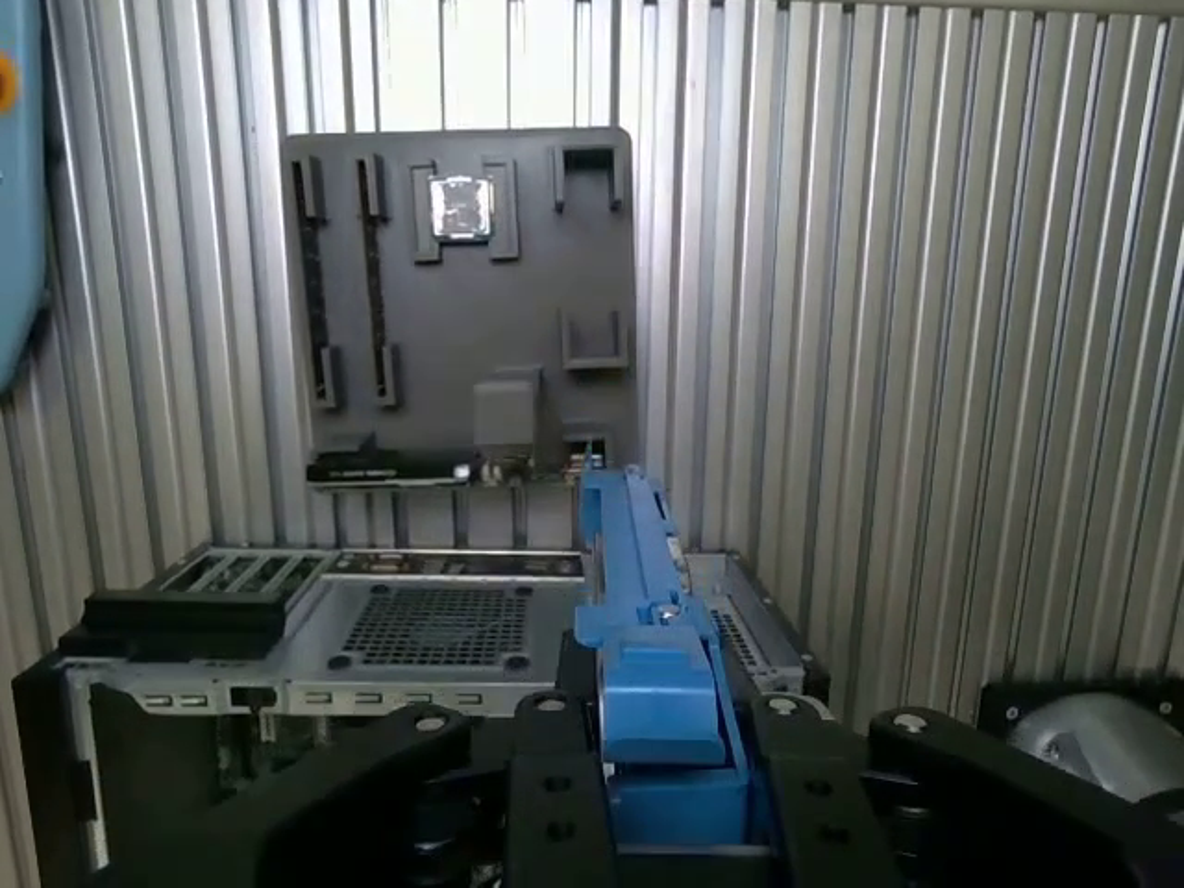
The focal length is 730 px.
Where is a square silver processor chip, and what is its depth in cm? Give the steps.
Pixel: (463, 198)
Opposite edges: (461, 176), (461, 239)
Apparent size = 239 − 176 = 63 px
True size ≈ 3.5 cm
Depth = focal length × true size ÷ apparent size = 730 × 3.5 ÷ 63 = 40.6 cm
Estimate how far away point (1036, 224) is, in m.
0.47
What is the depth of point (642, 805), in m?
0.11
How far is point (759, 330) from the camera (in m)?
0.47
